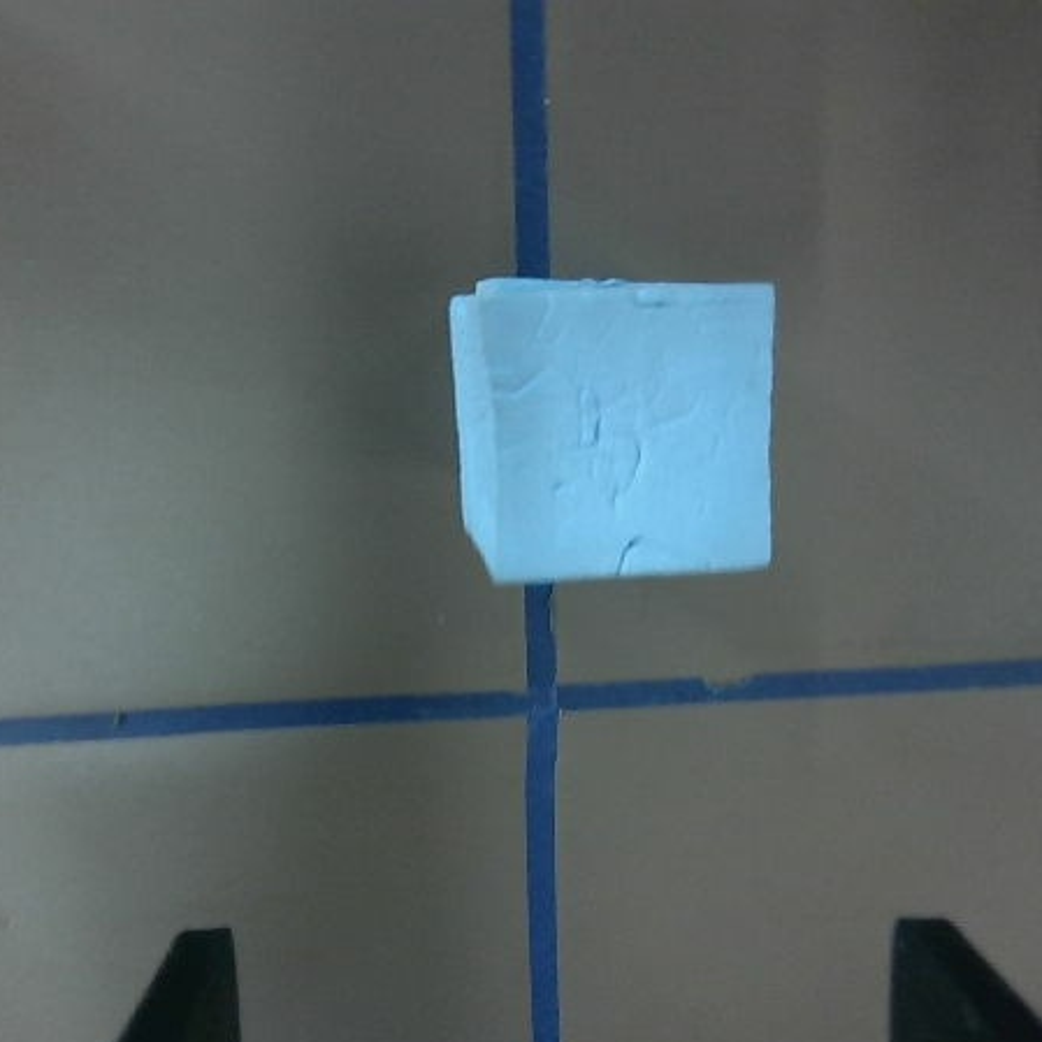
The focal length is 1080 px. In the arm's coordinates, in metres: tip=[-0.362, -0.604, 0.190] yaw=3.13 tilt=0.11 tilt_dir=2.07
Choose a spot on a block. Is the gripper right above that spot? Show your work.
Block: at (613, 400)
Where the gripper would land: (482, 618)
Offset right in the picture: about 0.020 m
Offset up in the picture: about 0.076 m
Picture right, in the arm's axes = (cos(yaw), sin(yaw)) = (cos(3.13), sin(3.13)) = (-1.000, 0.012)
Picture up, in the arm's axes = (-sin(yaw), cos(yaw)) = (-0.012, -1.000)
Move = offset right * picture right + offset up * picture up = 0.020 * (-1.000, 0.012) + 0.076 * (-0.012, -1.000) = (-0.021, -0.076) m
New position = tip + move = (-0.362, -0.604) + (-0.021, -0.076) = (-0.383, -0.680) m
Length of the move = sqrt((-0.021)^2 + (-0.076)^2) = 0.079 m
Lined up (within 0.02 m)? 0.079 >= 0.02, so no
